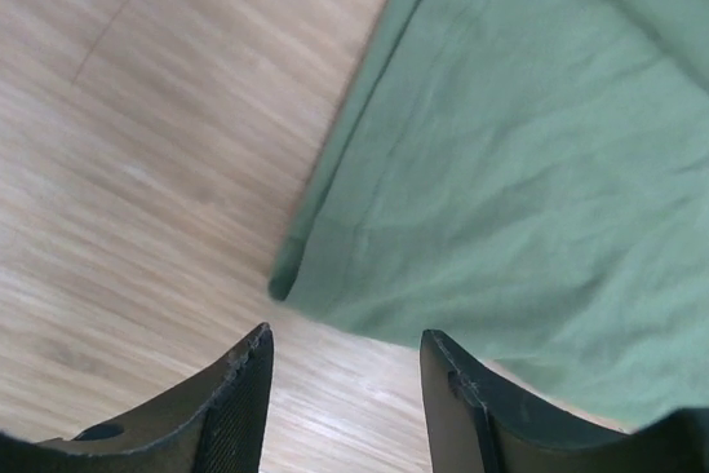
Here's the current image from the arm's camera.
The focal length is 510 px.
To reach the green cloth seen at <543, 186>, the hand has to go right.
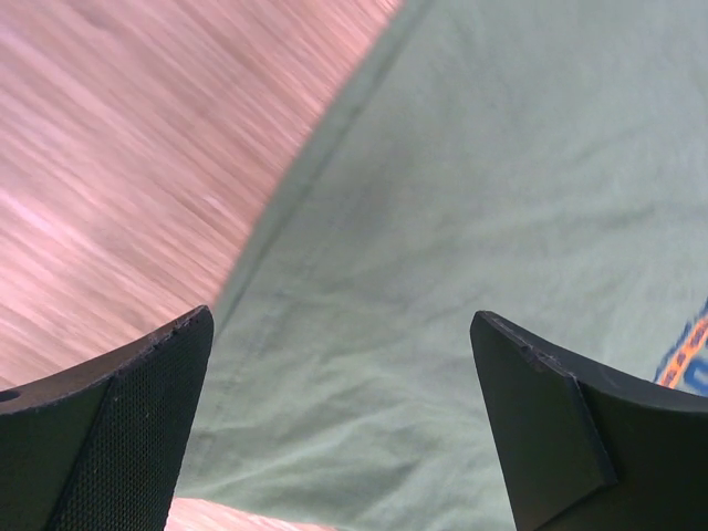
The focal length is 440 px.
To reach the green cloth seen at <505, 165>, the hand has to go right.
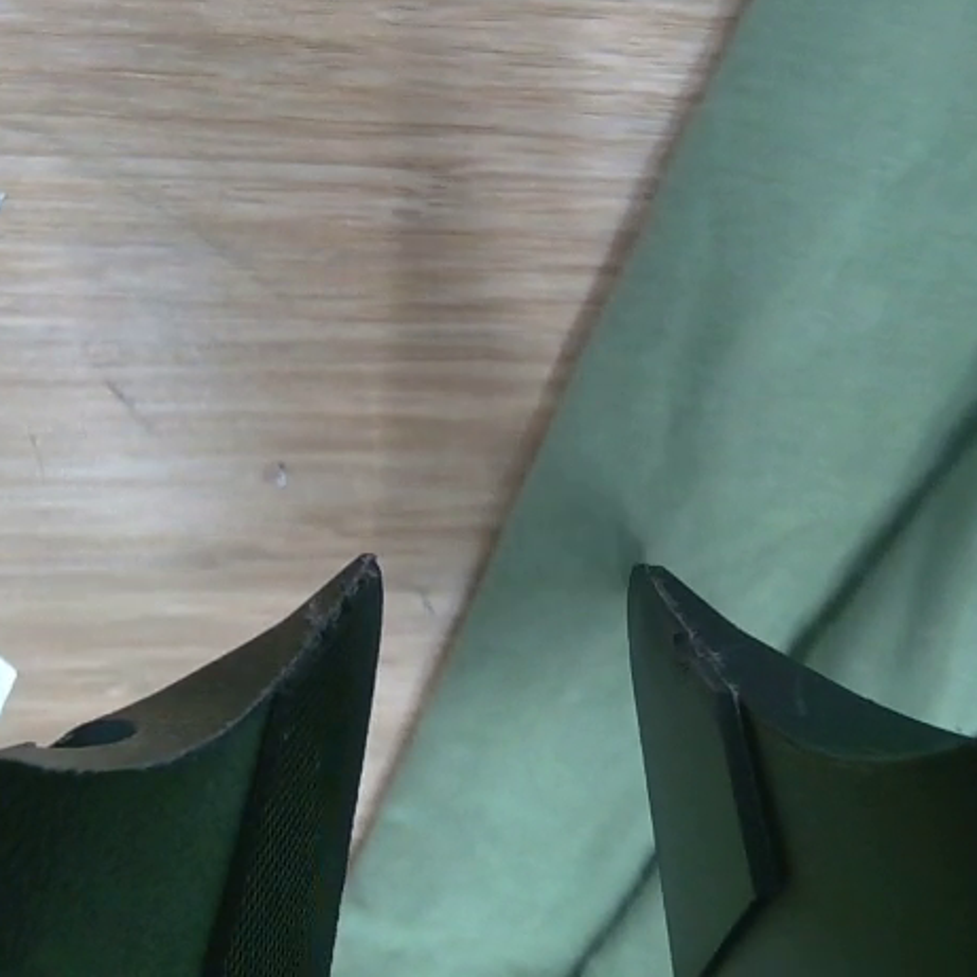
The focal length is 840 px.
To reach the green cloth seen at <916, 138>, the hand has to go right.
